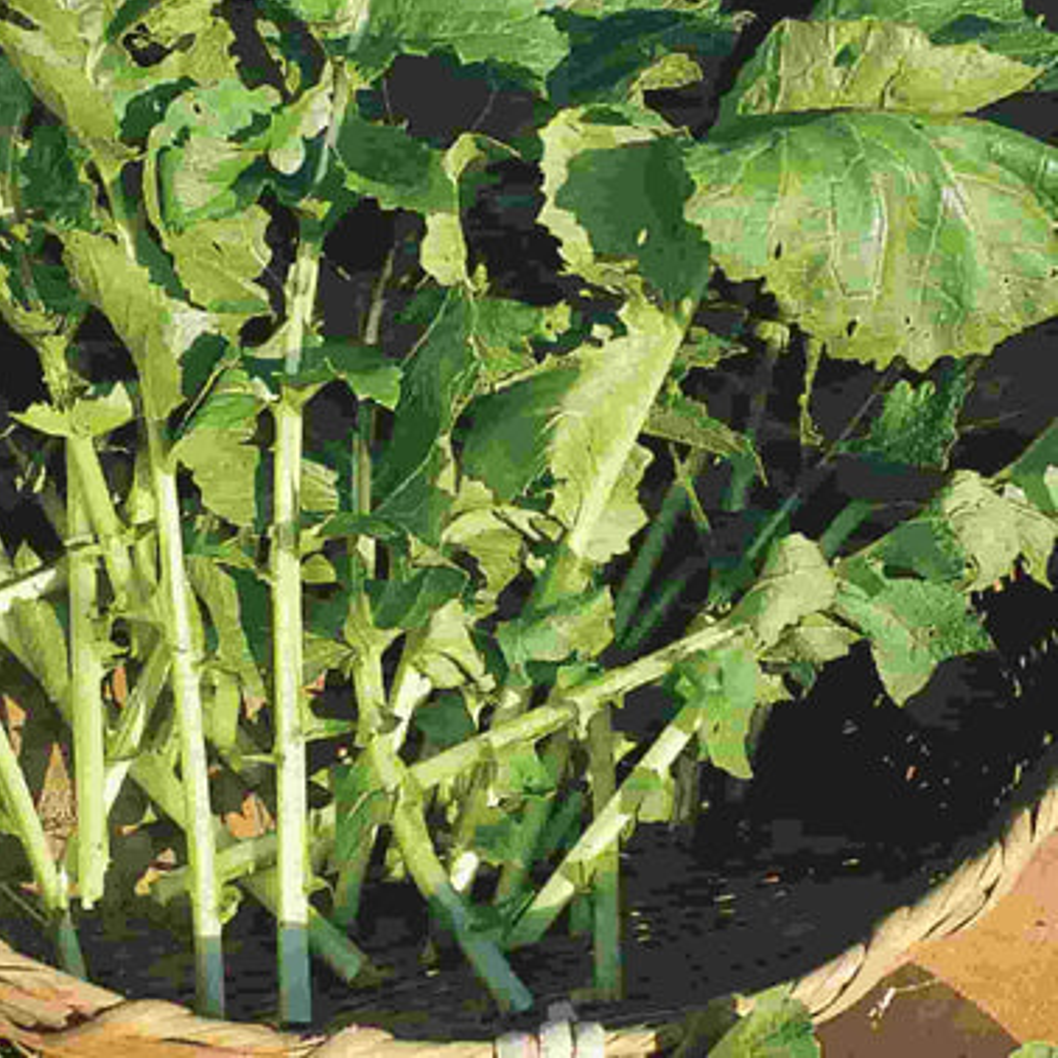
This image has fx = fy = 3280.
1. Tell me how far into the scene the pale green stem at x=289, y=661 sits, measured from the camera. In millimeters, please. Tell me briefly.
Roughly 921 millimetres.
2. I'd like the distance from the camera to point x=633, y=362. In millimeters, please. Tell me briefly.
Estimated at 897 millimetres.
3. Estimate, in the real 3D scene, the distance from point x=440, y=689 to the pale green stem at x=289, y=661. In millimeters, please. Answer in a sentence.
The distance is about 84 millimetres.
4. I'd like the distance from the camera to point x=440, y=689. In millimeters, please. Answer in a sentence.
The camera is 990 millimetres from point x=440, y=689.
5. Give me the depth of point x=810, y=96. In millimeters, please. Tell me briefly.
Depth: 867 millimetres.
